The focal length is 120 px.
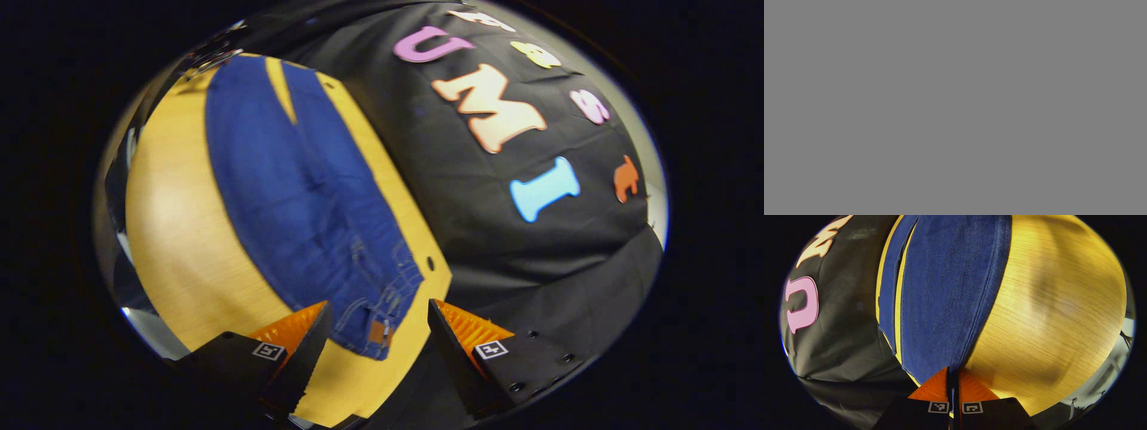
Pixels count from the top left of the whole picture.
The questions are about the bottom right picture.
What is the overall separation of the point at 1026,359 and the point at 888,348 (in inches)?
40.32

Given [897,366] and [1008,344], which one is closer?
[1008,344]

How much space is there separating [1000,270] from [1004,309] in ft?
0.12

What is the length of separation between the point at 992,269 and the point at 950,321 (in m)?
0.08

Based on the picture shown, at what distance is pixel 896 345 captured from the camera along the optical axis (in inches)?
13.25

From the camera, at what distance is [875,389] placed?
0.65 metres

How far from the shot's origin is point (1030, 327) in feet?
0.25

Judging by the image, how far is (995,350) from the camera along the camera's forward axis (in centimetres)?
10.0

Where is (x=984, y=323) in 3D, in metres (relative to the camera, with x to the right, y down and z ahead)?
(0.026, 0.001, 0.103)

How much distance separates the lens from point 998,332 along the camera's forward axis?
95 millimetres

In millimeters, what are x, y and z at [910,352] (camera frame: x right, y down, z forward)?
(-95, 71, 235)

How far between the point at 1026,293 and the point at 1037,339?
1.55 inches

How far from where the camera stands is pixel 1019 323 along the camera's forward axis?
0.266 feet

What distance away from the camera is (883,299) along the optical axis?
37.6 cm

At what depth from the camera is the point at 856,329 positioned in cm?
61.1

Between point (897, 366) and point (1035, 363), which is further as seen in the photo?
point (897, 366)

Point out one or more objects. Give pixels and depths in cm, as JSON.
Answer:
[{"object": "jeans", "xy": [949, 282], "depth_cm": 12.4}, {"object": "tabletop", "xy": [1053, 297], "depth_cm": 5.8}]

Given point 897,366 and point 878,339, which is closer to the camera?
point 878,339
